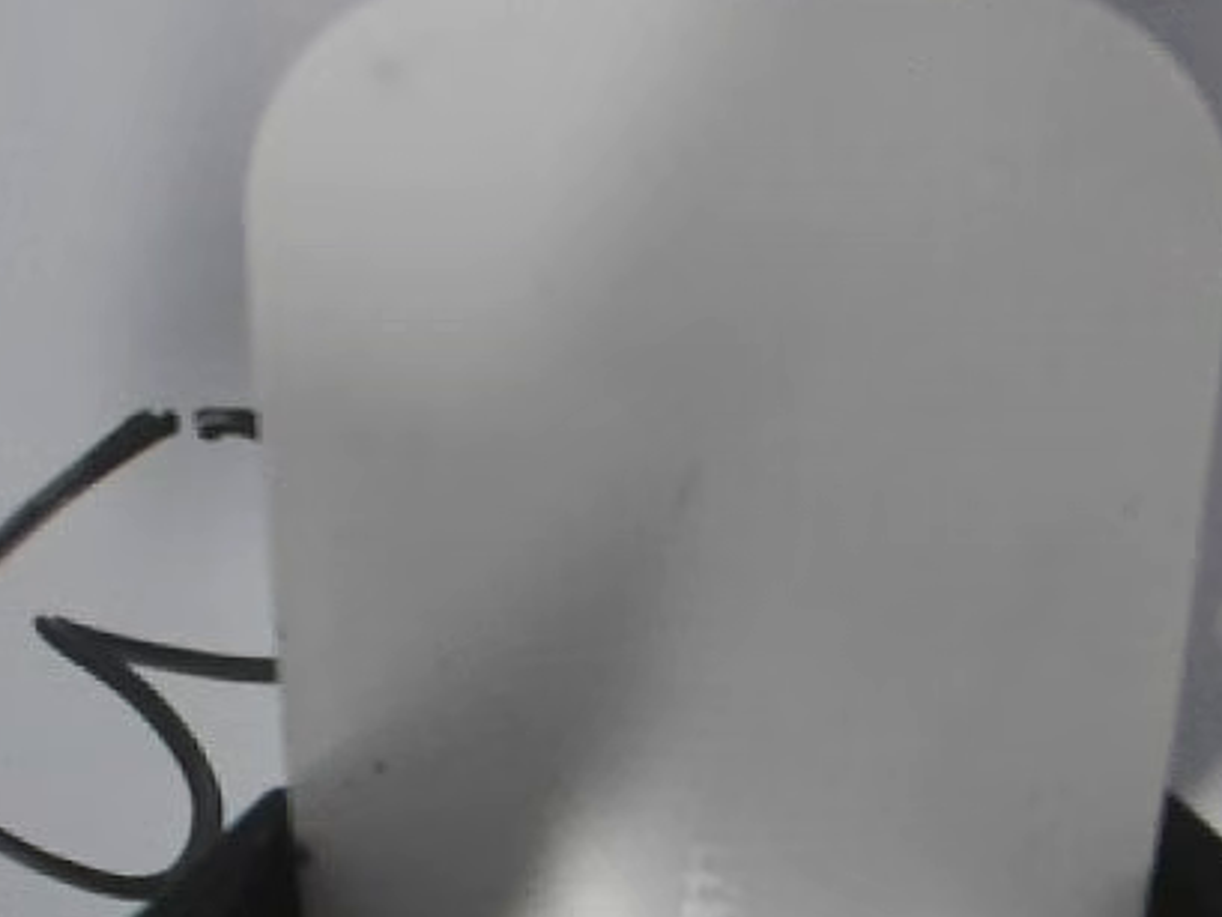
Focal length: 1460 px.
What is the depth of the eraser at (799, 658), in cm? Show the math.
Physical span ~ 6.3 cm
Endpoints: (282, 658), (1181, 658)
Span in the image = 1181 - 282 = 899 px
Depth = focal length * physical span / span in the image = 1460 * 6.3 / 899 = 10.2 cm
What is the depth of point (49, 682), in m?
0.141
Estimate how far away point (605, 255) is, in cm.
9.5
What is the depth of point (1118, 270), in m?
0.093
